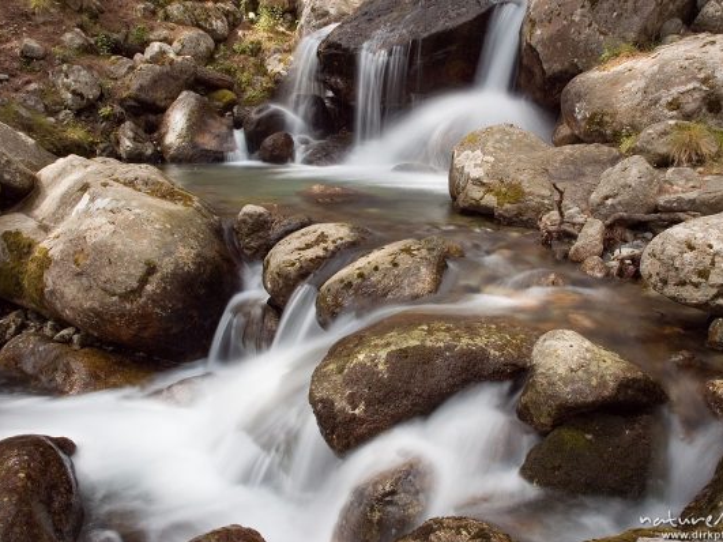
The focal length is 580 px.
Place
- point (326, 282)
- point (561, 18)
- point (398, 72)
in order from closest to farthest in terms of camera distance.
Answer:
point (326, 282)
point (561, 18)
point (398, 72)

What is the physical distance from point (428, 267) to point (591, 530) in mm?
2974

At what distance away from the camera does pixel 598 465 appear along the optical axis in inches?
145

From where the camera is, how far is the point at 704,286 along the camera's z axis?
4.38 metres

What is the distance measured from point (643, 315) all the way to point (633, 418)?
1541 millimetres

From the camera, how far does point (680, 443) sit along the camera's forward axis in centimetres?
383

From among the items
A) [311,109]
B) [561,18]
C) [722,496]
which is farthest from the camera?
[311,109]

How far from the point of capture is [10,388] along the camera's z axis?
6264 millimetres

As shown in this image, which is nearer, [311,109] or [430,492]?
[430,492]

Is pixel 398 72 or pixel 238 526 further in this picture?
pixel 398 72

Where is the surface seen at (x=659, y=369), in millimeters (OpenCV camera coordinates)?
(2264, 750, 4344)

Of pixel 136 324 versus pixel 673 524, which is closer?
pixel 673 524

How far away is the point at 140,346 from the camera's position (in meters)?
6.47

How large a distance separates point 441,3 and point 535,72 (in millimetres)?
4102

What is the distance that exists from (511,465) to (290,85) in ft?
51.7

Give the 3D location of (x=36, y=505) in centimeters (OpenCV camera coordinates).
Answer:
(-221, 160, 398)

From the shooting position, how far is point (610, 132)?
342 inches

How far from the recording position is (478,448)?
4191 millimetres

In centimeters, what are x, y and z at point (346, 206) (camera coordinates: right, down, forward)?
(-24, -103, 927)

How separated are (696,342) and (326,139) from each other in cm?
1218

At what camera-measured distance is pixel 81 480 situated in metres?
4.80

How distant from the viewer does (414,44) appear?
44.1 ft

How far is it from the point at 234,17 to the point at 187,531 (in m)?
21.1
